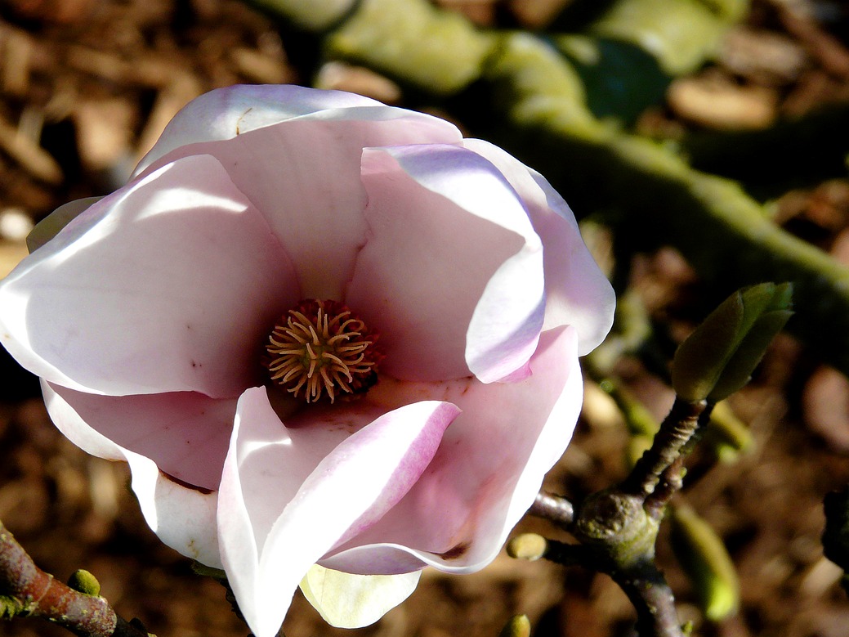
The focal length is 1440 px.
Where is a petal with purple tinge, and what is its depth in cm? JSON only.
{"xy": [151, 290], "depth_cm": 27.5}
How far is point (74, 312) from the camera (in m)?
0.260
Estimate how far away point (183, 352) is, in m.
0.282
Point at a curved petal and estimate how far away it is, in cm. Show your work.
Position in the image: (300, 164)
Edges: (177, 118), (363, 190)
Apparent size = √((363 − 177)² + (190 − 118)²) = 199 px
Real size ≈ 3.8 cm
Distance from the camera = focal length × real size ÷ apparent size = 1440 × 3.8 ÷ 199 = 27.5 cm
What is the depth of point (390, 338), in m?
0.305
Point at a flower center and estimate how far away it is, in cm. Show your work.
Position in the image: (322, 352)
Edges: (265, 343), (381, 359)
Apparent size = √((381 − 265)² + (359 − 343)²) = 117 px
Real size ≈ 2.5 cm
Distance from the camera = focal length × real size ÷ apparent size = 1440 × 2.5 ÷ 117 = 30.8 cm
